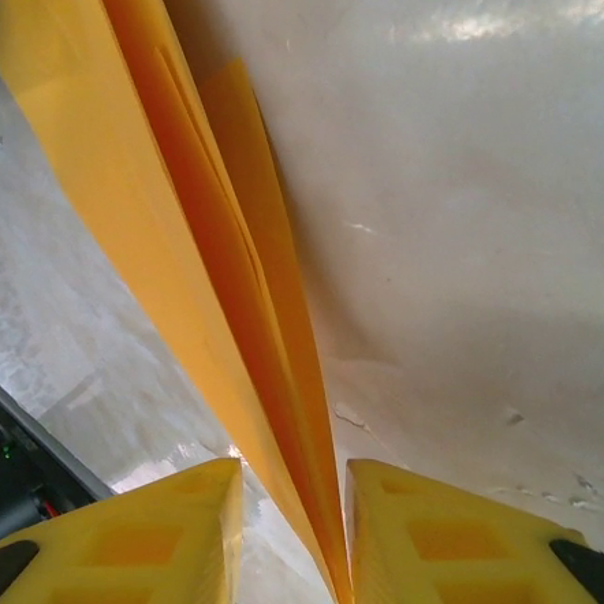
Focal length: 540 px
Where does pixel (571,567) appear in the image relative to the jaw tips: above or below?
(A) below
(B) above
A
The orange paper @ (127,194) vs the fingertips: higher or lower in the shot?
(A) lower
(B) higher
B
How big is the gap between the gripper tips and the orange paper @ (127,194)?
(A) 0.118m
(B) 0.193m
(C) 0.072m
C
